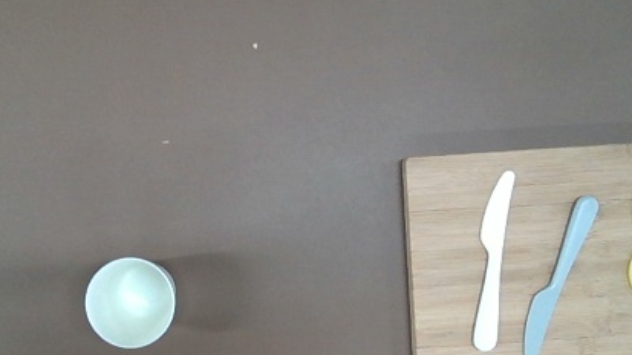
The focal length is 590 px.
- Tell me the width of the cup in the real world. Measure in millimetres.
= 80
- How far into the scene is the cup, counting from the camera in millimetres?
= 563
